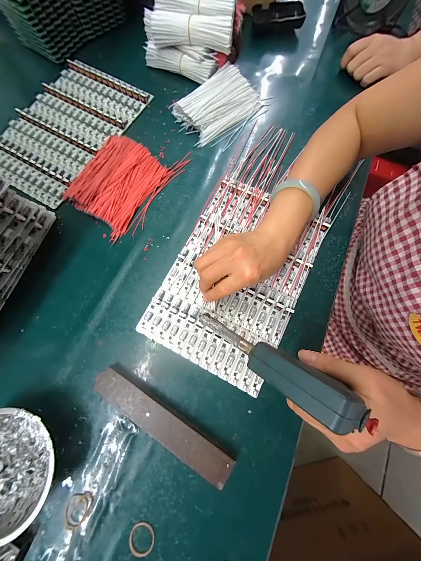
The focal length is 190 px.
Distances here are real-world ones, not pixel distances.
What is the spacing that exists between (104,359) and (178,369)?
0.108 meters

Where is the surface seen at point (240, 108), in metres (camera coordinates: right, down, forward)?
(0.057, -0.332, 0.369)

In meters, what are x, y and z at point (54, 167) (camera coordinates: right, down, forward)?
(-0.284, -0.206, 0.349)

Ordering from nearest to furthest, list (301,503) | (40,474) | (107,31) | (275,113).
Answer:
1. (40,474)
2. (275,113)
3. (107,31)
4. (301,503)

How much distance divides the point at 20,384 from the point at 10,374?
0.070 feet

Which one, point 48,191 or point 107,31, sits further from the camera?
point 107,31

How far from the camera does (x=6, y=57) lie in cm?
46.4

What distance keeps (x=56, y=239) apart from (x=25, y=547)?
39.5 cm

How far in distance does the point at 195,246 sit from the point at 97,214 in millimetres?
167

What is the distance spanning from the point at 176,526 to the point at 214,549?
0.050 m

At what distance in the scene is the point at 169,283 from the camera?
29.6 centimetres

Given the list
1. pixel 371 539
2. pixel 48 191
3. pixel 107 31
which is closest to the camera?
pixel 48 191

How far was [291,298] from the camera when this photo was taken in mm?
287

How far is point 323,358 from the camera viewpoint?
0.198 metres

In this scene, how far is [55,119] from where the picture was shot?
0.378 metres

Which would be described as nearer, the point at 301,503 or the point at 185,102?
the point at 185,102

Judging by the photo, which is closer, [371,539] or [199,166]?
[199,166]

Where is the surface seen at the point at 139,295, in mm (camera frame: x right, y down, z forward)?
(-110, 24, 294)

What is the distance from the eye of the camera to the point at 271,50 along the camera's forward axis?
409mm

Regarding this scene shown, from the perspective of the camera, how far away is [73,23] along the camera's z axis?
40.7 cm

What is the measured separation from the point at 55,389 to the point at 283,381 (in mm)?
302

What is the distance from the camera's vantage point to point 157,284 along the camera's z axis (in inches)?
11.68

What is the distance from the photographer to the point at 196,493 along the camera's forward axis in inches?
9.25
